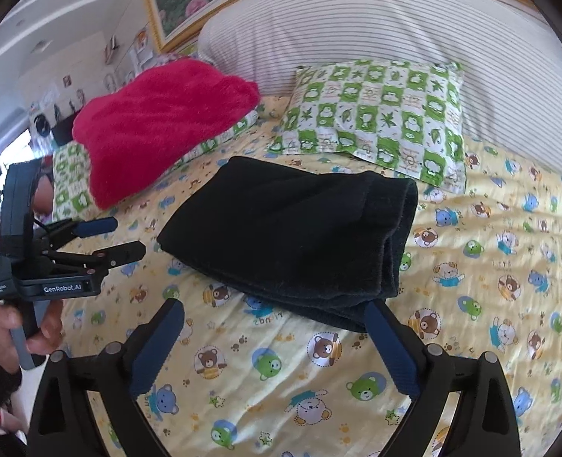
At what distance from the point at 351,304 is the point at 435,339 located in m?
0.083

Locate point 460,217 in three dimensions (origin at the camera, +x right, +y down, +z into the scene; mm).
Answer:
(228, -16, 226)

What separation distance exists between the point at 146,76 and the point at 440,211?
653 mm

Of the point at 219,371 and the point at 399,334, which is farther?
the point at 219,371

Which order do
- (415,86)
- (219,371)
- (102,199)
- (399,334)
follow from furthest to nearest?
(102,199) > (415,86) > (219,371) > (399,334)

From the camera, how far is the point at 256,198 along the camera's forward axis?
21.6 centimetres

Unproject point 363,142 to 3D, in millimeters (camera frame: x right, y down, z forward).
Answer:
(126, -132, 321)

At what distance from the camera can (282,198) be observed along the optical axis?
0.204 metres

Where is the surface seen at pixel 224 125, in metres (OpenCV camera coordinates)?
(-0.128, -0.239, 0.487)

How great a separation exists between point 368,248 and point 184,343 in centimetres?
17.9

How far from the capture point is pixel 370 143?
31.5 cm

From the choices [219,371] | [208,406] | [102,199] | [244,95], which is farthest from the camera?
[244,95]

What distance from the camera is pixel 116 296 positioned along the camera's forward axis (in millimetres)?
222

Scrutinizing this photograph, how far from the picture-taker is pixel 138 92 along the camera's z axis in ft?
1.276

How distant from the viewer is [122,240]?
0.306m

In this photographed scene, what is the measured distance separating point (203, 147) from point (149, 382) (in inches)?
20.26

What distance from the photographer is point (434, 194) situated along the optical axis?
0.873 feet

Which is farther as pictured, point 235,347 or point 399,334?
point 235,347

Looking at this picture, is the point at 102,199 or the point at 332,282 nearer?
the point at 332,282

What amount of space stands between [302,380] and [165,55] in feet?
2.513

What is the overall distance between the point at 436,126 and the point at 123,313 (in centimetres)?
47.6

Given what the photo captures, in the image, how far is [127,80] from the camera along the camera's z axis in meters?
1.651

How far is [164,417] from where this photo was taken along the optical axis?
0.129m
